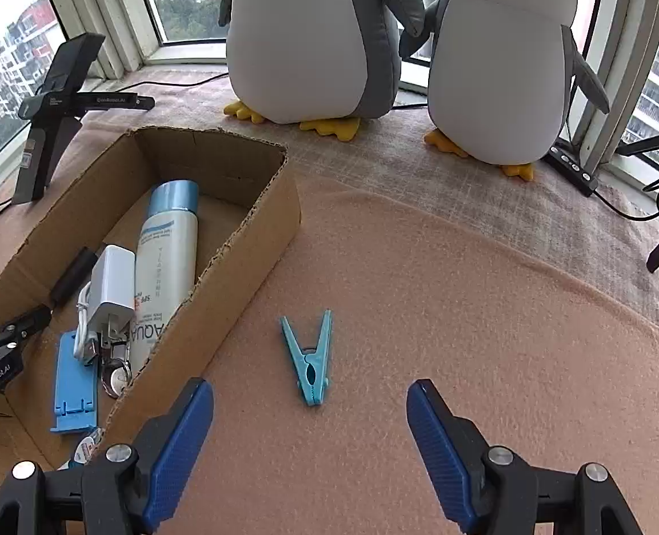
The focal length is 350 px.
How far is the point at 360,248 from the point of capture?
242mm

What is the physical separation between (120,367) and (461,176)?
11.64 inches

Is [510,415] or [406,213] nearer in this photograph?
[510,415]

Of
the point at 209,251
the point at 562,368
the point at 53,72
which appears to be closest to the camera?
the point at 562,368

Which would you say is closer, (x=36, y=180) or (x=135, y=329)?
(x=135, y=329)

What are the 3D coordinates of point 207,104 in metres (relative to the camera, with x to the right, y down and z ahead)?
(-0.145, -0.202, 0.381)

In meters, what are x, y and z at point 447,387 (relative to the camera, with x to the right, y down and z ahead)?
(0.069, 0.068, 0.186)

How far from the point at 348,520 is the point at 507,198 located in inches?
10.33

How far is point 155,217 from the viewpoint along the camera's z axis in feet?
0.71

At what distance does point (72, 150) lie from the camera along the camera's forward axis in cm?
37.0

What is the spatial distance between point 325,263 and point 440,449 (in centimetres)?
16.8

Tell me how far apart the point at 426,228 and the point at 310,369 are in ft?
0.43

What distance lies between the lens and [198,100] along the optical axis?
392 millimetres

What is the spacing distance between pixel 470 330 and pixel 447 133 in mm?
178

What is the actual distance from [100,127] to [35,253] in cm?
28.0

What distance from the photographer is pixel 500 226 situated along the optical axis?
0.25 metres

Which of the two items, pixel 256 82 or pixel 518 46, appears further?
pixel 256 82

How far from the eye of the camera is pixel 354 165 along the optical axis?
295 mm

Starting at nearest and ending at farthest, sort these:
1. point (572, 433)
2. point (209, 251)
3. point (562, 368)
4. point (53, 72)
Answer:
1. point (572, 433)
2. point (562, 368)
3. point (209, 251)
4. point (53, 72)

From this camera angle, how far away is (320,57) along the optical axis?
0.26 meters

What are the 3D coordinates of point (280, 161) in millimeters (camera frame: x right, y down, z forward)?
(-30, -66, 211)

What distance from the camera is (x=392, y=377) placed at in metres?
0.19

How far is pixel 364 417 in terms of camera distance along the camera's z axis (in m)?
0.18
